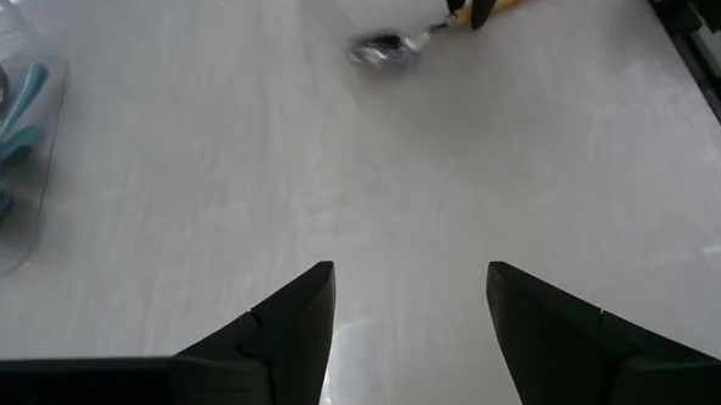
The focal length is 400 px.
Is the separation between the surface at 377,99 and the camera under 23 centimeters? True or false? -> false
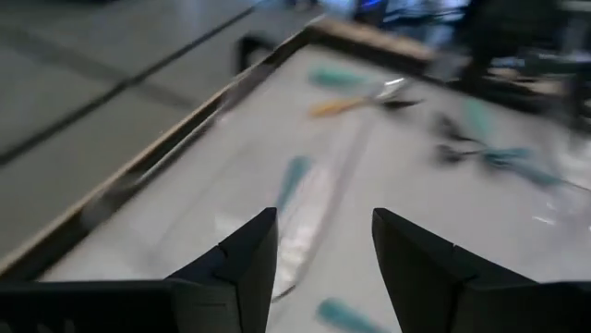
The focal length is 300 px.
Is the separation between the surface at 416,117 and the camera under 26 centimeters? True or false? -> false
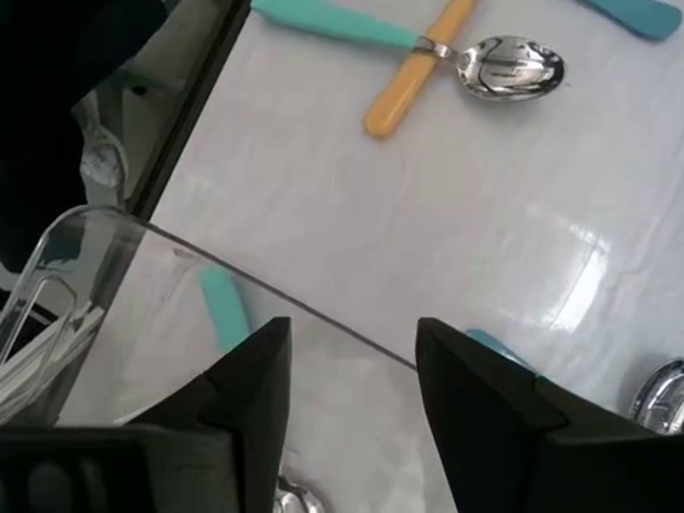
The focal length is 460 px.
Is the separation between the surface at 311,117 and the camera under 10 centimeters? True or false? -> false
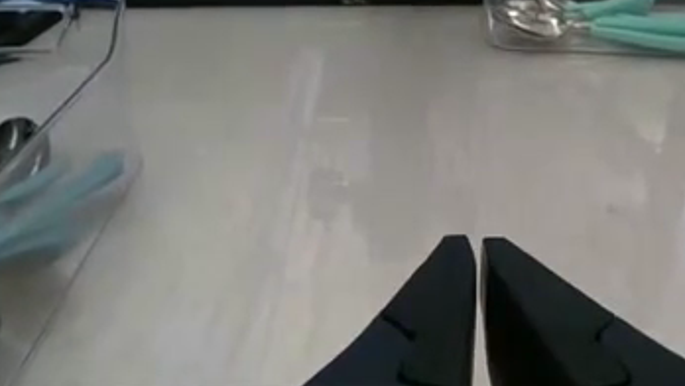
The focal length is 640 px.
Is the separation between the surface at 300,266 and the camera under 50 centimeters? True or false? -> true
